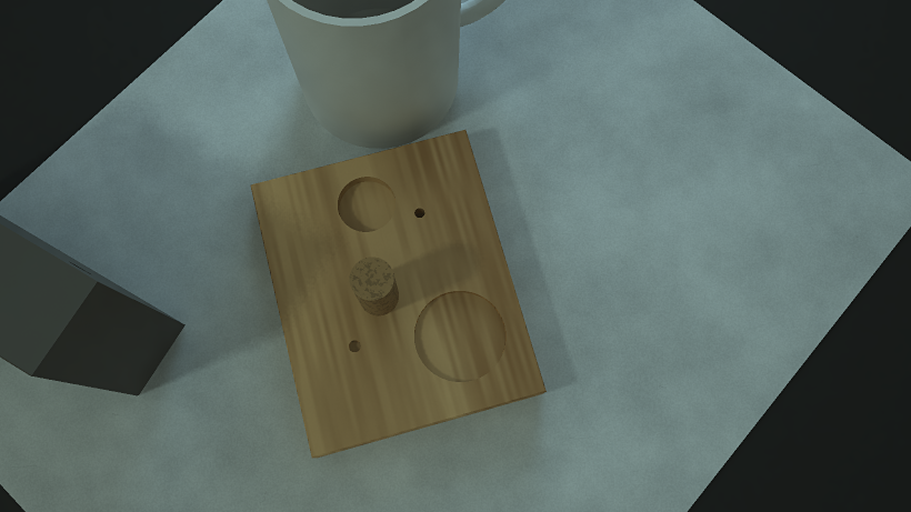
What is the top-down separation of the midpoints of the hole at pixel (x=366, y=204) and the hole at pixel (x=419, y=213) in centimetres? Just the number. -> 2.4
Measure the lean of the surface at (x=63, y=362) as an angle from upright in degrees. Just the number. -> 0
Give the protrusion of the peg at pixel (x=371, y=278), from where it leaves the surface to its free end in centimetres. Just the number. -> 3.4
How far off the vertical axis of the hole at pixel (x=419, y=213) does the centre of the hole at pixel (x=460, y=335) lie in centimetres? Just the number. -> 5.8
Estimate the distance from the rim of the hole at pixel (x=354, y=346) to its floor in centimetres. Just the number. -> 0.3
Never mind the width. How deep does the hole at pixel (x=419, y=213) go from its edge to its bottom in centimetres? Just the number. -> 0.7
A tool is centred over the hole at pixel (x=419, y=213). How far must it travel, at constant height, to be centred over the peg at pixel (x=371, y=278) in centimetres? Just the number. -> 4.2
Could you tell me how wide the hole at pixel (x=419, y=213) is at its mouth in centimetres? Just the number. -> 0.5
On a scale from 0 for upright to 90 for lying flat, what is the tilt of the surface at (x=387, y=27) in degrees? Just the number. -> 1
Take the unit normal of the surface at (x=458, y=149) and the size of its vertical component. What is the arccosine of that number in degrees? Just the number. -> 0
